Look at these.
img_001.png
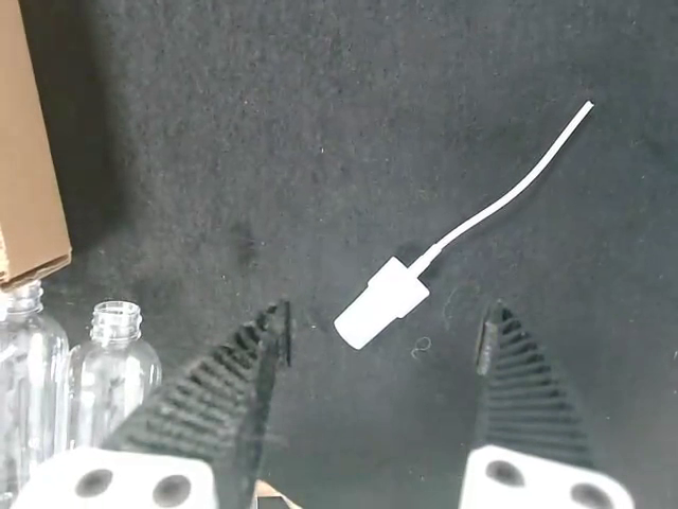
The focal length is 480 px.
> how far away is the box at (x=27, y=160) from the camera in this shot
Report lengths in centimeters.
18.7 cm
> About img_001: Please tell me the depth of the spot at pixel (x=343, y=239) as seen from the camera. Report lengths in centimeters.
22.0 cm
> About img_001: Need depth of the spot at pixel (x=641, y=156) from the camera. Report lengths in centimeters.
21.6 cm
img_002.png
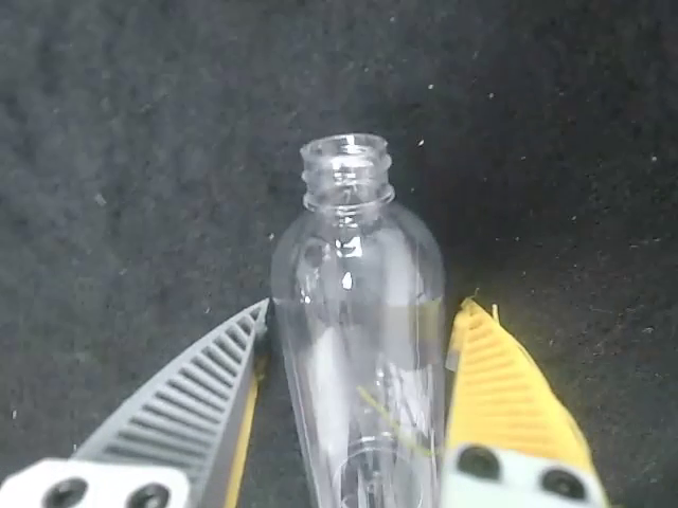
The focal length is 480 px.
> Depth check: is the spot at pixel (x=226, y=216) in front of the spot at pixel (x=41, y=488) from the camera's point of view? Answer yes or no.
no
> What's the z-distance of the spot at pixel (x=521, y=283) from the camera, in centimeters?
13.9 cm
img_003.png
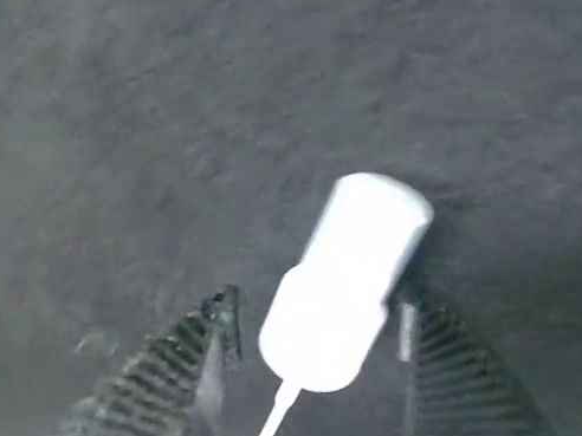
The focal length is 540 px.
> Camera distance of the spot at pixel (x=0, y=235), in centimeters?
13.9 cm
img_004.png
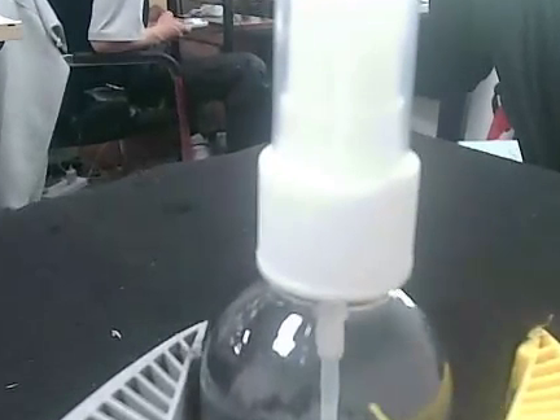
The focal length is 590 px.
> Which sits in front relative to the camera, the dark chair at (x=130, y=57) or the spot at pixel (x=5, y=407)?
the spot at pixel (x=5, y=407)
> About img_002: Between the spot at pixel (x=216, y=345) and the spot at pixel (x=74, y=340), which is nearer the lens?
the spot at pixel (x=216, y=345)
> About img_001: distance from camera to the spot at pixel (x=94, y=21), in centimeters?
20.1 cm
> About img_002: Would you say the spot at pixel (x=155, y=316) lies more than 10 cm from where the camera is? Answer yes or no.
yes
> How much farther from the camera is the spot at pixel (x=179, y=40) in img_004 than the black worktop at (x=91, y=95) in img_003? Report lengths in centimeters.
178.1 cm
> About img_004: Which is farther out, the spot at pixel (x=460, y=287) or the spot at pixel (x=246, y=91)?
the spot at pixel (x=246, y=91)
